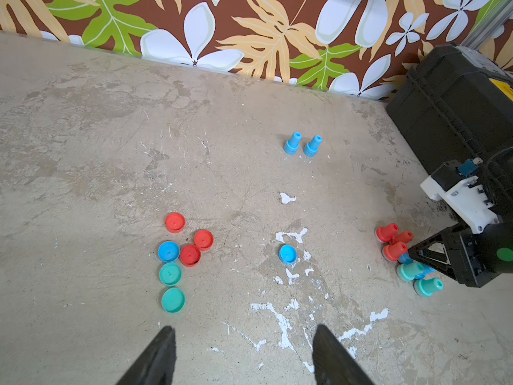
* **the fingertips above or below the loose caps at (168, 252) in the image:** below
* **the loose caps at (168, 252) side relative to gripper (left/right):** left
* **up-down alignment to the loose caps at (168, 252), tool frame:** down by 9.5 cm
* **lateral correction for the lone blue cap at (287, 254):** right by 6.0 cm
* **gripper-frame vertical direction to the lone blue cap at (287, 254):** down
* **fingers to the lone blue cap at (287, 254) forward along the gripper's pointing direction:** 21.7 cm
